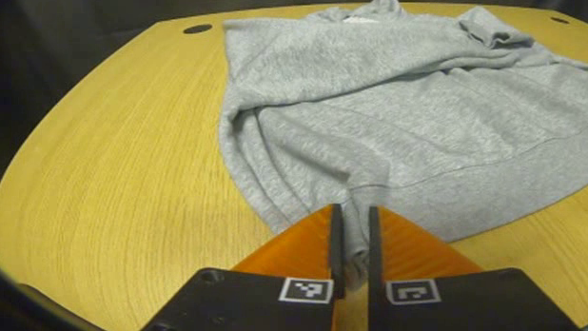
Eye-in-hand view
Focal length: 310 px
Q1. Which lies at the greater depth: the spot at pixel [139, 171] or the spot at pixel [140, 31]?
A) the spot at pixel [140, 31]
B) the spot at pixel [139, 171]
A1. A

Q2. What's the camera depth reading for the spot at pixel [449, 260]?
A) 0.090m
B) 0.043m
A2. A

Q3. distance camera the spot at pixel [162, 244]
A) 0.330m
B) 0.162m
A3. B

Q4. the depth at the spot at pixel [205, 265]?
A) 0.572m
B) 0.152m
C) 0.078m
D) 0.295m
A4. B

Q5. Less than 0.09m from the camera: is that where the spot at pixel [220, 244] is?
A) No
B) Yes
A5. A

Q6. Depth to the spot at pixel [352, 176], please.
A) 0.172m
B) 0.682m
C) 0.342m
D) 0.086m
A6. A

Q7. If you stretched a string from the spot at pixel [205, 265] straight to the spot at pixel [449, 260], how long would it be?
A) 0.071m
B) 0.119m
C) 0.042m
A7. B

